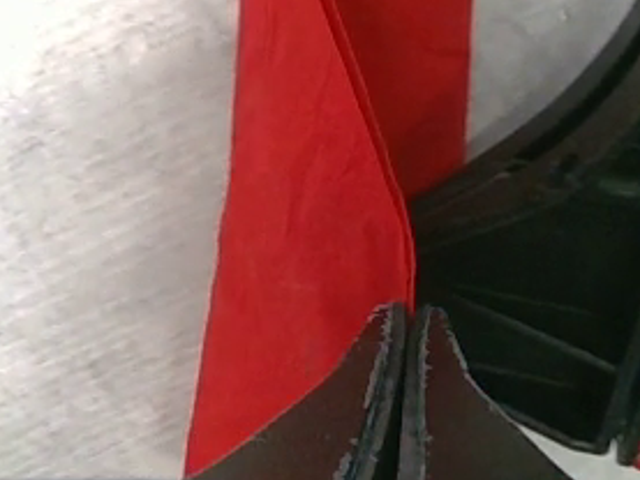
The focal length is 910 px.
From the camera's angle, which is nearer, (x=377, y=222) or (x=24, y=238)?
(x=377, y=222)

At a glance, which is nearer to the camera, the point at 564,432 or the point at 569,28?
the point at 564,432

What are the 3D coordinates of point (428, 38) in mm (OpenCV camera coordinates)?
(28, -51, 229)

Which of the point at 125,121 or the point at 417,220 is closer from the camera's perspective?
the point at 417,220

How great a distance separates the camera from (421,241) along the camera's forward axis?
7.65 inches

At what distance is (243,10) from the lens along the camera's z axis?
0.218m

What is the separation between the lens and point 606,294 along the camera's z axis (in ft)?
0.594

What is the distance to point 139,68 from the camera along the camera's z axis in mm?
224

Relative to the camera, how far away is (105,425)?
9.47 inches

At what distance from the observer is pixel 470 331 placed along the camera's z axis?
0.643ft

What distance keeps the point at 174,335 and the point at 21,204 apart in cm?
4.9

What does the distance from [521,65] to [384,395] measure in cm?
15.7

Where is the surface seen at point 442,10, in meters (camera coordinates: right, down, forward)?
(0.031, -0.059, 0.228)

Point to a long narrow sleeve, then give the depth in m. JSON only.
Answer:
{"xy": [340, 118], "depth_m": 0.167}

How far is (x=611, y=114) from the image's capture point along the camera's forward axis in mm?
167

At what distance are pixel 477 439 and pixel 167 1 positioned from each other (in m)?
0.162

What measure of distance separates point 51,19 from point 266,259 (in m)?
0.081

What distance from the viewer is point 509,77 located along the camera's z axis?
9.40 inches
